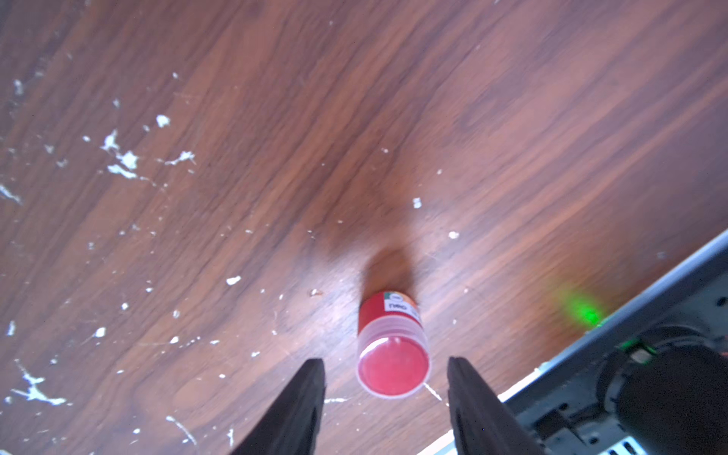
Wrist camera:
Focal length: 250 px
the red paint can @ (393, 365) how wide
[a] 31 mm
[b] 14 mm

a

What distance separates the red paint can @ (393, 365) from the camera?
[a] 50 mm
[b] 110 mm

b

